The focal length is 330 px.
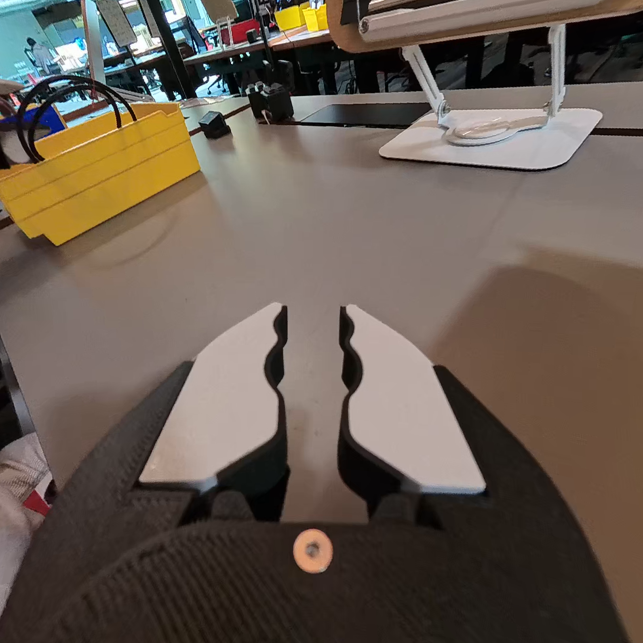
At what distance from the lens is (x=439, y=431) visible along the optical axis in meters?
0.076

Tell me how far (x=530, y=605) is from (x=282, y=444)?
50 millimetres

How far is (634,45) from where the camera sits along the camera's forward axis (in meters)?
2.632

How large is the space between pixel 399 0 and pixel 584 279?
31.7 centimetres

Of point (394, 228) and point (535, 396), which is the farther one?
point (394, 228)

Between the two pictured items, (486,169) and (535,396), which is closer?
(535,396)

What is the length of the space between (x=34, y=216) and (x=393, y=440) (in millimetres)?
580

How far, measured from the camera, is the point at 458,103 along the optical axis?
0.538 metres

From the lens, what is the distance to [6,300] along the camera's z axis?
39.8 centimetres

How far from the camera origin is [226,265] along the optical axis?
0.346m

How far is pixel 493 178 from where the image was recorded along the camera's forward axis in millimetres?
355

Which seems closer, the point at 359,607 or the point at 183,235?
the point at 359,607

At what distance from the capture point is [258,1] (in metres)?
1.927

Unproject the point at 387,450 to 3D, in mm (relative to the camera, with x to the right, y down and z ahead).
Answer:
(14, 28, 71)

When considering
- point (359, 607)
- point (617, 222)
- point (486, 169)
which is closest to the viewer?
point (359, 607)

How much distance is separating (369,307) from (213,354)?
178 mm

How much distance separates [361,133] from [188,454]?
23.06 inches

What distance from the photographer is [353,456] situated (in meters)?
0.072

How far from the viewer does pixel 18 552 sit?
19.8 centimetres

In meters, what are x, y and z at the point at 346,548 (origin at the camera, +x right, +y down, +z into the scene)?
(0.004, 0.036, 0.050)

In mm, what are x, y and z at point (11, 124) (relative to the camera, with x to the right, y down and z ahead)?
(-433, -275, 450)

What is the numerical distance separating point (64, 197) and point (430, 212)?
494 mm

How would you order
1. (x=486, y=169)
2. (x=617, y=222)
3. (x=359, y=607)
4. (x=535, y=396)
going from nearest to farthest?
(x=359, y=607) < (x=535, y=396) < (x=617, y=222) < (x=486, y=169)
